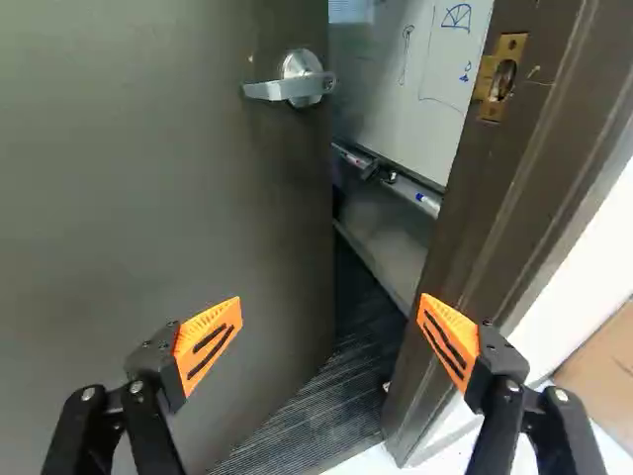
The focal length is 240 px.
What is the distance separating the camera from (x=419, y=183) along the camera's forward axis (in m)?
0.81

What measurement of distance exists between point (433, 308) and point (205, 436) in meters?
0.83

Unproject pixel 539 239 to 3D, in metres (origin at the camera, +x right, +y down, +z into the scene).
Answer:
(0.206, -0.008, 0.225)

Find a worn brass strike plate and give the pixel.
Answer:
(501, 77)

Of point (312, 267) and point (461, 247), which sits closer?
point (461, 247)

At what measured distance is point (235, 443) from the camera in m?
0.80

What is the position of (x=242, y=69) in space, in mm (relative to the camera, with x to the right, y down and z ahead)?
(-125, -267, 350)

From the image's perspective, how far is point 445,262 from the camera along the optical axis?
343 mm

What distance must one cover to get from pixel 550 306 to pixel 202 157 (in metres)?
0.56

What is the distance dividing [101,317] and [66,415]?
0.38m

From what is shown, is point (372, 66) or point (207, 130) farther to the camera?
point (372, 66)

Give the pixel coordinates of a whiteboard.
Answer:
(410, 69)

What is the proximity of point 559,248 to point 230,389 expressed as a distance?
2.513 feet

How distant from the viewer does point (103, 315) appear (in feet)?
1.21

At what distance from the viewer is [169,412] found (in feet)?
0.35

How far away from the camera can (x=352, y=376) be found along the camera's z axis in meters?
1.00

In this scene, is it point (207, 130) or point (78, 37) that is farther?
point (207, 130)

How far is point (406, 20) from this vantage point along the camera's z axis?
67.9cm

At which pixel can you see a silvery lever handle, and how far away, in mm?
(296, 81), 348 mm

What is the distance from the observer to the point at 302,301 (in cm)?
72.2
